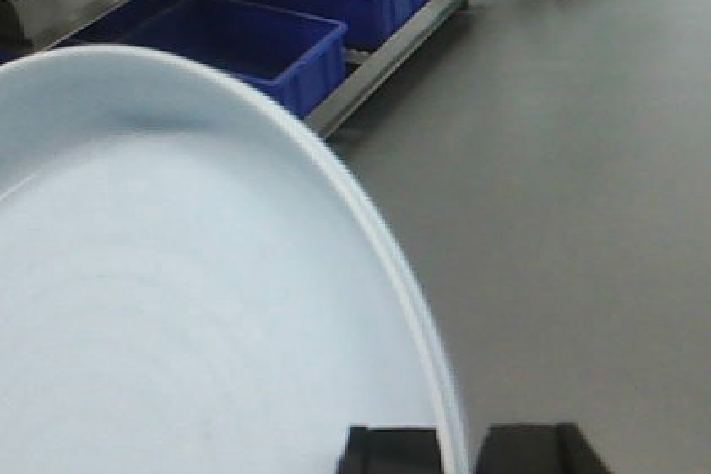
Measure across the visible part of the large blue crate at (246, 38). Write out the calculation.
Actual size ≈ 49.7 cm
Edge pixels: (173, 7), (341, 79)
Size in the image = √((341 - 173)² + (79 - 7)²) = 183 px
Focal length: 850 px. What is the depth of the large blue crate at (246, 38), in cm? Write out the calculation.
Depth = focal length × actual size / size in the image = 850 × 49.7 / 183 = 230.8 cm
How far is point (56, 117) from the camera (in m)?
0.184
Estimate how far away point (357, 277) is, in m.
0.160
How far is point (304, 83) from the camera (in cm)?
210.6
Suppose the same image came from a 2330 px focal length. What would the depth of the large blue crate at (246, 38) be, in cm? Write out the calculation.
Depth = focal length × actual size / size in the image = 2330 × 49.7 / 183 = 632.8 cm
